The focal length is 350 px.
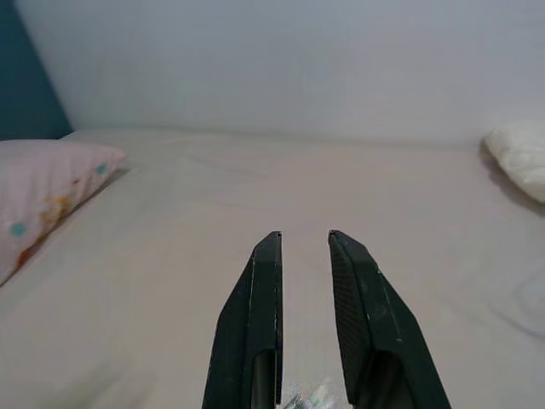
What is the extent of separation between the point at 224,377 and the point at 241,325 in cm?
1.1

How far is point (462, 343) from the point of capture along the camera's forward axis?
1.499 feet

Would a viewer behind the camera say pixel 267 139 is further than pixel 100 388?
Yes

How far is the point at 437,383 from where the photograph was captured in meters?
0.063

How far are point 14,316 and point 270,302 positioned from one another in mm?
645

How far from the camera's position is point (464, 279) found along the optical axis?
0.541m

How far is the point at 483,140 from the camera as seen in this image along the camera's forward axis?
860 millimetres

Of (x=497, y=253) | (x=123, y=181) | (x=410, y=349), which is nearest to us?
(x=410, y=349)

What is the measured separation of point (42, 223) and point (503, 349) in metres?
0.793

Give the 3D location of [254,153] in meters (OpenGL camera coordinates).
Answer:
(-0.052, 0.126, -0.911)

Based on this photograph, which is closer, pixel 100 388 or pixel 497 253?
pixel 100 388

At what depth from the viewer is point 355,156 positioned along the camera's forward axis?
2.853ft

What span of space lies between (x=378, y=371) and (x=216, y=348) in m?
0.033

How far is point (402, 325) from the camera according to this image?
0.072 m

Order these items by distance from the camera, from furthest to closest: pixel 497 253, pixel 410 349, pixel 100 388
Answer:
1. pixel 497 253
2. pixel 100 388
3. pixel 410 349

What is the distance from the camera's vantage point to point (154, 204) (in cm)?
76.8

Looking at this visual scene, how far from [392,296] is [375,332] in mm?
12

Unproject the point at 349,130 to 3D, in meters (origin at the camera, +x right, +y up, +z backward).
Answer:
(0.203, 0.191, -0.931)

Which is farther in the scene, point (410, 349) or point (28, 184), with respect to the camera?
point (28, 184)

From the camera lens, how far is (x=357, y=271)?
0.276 feet

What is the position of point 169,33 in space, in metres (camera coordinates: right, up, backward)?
(-0.273, 0.440, -0.900)

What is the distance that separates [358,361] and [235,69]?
932 millimetres

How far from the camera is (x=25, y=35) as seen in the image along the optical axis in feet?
3.277
